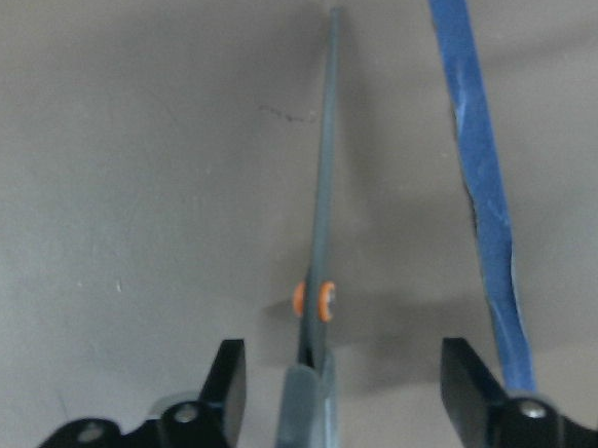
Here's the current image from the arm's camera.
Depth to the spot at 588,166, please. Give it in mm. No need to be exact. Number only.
145
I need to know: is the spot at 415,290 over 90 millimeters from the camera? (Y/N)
Y.
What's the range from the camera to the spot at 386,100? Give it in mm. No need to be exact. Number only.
145
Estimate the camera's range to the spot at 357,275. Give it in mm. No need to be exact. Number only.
156
